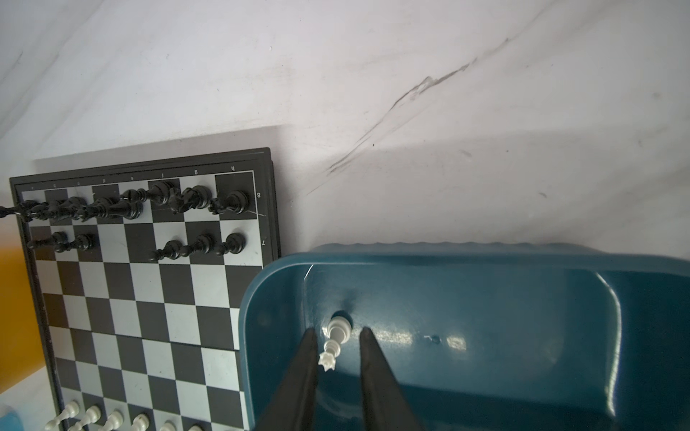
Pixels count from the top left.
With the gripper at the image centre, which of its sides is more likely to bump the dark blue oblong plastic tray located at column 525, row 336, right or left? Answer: Right
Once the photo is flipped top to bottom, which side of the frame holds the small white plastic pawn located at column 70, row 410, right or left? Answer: Left
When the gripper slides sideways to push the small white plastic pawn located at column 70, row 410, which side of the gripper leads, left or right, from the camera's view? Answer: Left
